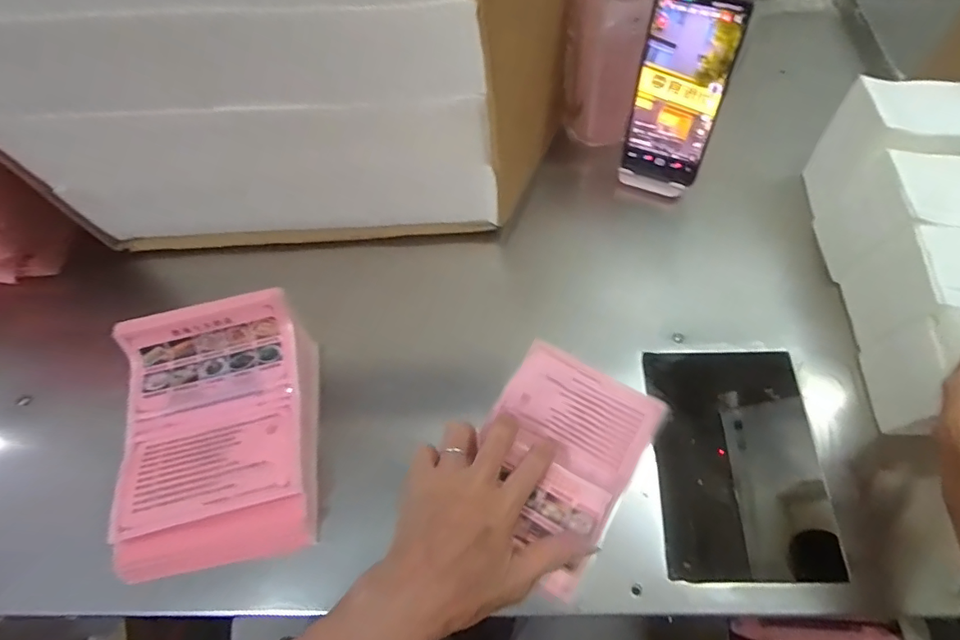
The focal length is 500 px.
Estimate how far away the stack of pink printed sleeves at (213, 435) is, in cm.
36.8
